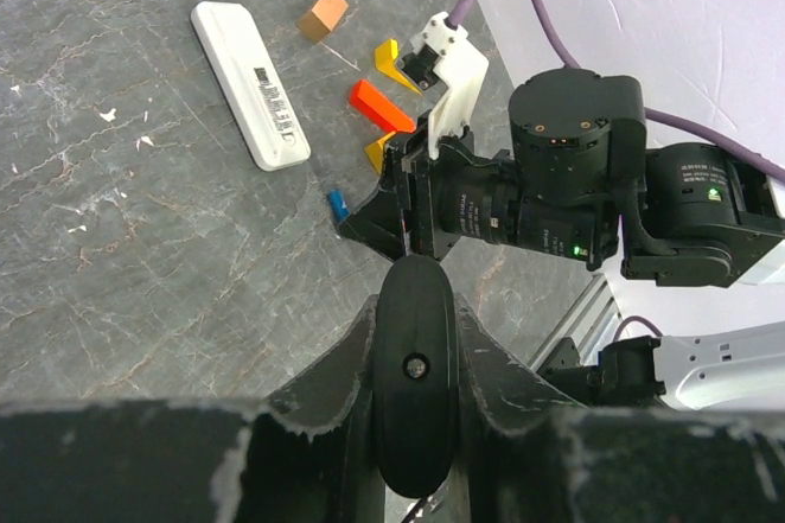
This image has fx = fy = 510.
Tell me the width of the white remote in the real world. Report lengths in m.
It measures about 0.044 m.
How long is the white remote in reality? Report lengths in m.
Maybe 0.131 m.
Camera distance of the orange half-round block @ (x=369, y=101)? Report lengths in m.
Roughly 0.489 m from the viewpoint.
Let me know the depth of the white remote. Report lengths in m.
I'd estimate 0.377 m.
